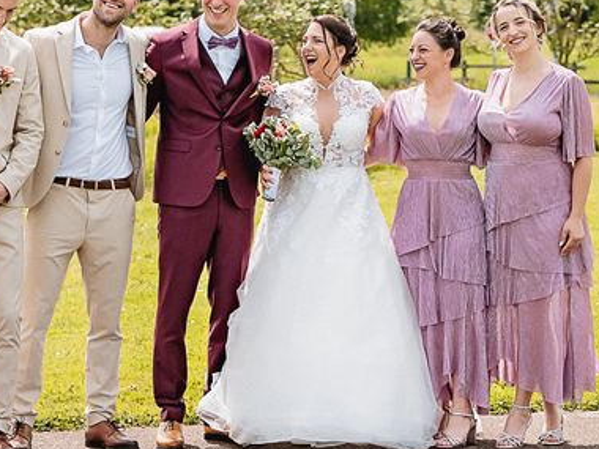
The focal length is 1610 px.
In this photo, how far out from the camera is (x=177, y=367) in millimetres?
8077

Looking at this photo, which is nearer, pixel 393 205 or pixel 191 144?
pixel 191 144

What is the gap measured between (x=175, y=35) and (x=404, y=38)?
45467mm

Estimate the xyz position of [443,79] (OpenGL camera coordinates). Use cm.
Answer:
(73, 73, -815)

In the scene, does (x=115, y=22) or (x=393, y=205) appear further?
(x=393, y=205)

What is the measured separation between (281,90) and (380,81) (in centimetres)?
3445

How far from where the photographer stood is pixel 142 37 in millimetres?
7897

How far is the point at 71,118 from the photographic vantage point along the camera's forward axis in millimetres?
7705

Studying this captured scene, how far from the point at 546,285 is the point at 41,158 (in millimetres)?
2526

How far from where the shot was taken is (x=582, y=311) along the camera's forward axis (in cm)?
803

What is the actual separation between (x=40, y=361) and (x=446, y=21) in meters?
2.67

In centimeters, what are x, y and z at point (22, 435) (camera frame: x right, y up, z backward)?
(-132, -100, -773)

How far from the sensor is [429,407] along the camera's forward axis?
7939 mm

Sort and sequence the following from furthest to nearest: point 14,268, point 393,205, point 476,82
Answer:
point 476,82 > point 393,205 > point 14,268

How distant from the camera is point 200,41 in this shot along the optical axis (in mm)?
8002

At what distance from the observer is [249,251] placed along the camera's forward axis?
825 cm

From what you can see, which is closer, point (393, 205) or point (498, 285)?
point (498, 285)

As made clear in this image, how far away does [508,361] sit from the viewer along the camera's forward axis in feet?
26.5

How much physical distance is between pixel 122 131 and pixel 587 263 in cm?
240

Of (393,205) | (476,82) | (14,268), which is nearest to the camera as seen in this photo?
(14,268)

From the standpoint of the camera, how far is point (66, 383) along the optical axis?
967 cm

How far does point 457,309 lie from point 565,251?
0.61m

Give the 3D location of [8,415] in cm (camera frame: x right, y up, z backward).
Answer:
(-135, -88, -754)
